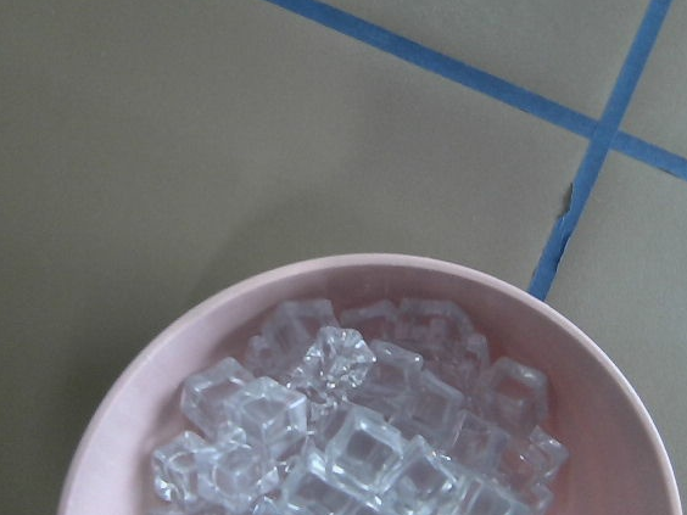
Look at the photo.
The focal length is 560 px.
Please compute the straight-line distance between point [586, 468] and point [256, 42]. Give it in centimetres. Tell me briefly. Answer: They're about 24.0 cm apart.
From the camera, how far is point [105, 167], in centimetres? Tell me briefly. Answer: Approximately 27.4 cm.
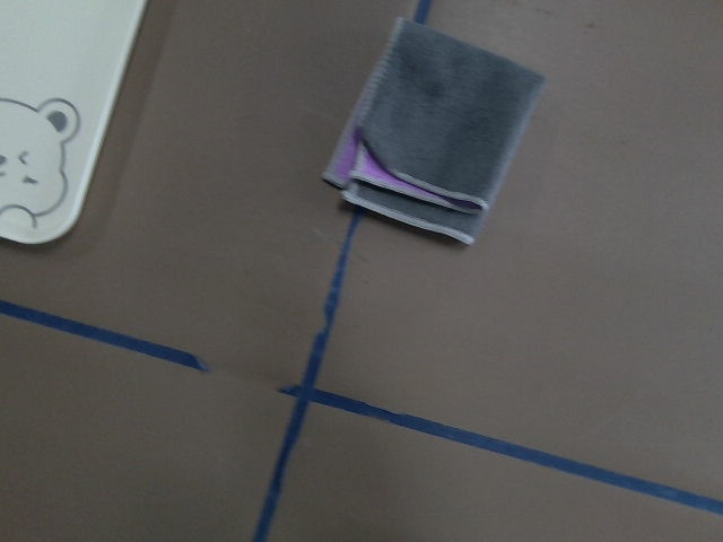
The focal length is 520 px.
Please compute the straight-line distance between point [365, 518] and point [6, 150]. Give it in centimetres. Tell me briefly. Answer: They're about 38.4 cm apart.
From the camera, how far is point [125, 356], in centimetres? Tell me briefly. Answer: Approximately 38.9 cm.
